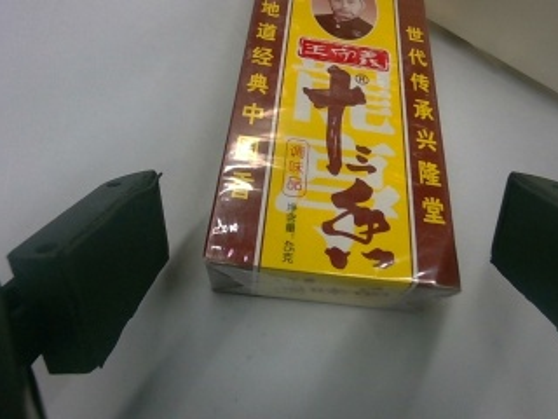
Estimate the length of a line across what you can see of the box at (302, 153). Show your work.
Real span ≈ 5.8 cm
Edge pixels: (225, 153), (443, 153)
Span in the image = 443 - 225 = 218 px
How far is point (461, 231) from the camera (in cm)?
12.1
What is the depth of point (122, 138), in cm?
11.7
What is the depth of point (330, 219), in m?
0.089
